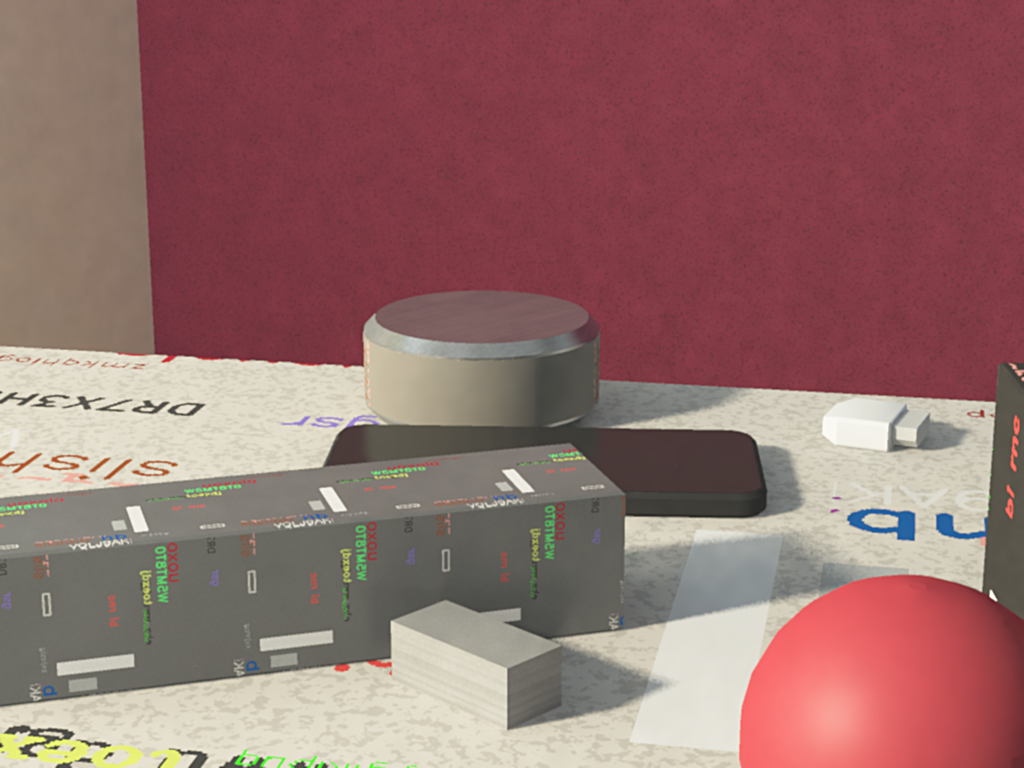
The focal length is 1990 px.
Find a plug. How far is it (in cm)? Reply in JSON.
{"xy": [875, 425], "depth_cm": 67.7}
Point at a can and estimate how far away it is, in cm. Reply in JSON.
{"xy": [482, 360], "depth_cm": 67.9}
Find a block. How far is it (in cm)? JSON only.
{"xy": [477, 664], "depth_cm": 47.9}
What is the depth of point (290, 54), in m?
3.495
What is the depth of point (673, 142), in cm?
316.8
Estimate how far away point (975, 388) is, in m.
3.017
